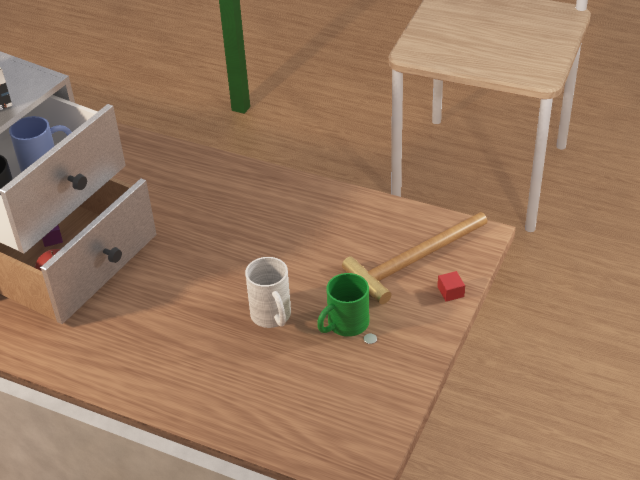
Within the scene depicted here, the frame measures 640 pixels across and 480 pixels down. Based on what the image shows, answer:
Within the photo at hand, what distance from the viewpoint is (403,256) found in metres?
1.894

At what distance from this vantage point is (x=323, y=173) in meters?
3.080

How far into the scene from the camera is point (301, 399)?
5.575ft

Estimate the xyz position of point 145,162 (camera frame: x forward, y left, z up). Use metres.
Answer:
(2.161, 0.353, 0.157)

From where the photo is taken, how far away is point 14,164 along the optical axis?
6.274ft

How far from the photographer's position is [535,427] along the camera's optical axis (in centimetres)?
239.2

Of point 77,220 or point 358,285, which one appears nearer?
point 358,285

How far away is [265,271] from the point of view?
5.965 feet

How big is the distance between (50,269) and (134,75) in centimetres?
184.8

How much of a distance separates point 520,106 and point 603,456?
1.299 metres

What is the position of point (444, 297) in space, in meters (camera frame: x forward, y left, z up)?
(1.844, -0.215, -0.099)

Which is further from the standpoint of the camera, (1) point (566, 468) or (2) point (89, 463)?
(1) point (566, 468)

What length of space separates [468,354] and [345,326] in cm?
85.0

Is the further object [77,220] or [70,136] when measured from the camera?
[77,220]

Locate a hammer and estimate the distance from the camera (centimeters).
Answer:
[410, 256], 189.7 centimeters

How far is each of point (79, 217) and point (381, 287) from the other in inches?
23.75

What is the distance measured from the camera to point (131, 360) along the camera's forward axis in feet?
5.818

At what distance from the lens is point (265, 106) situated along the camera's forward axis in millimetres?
3333
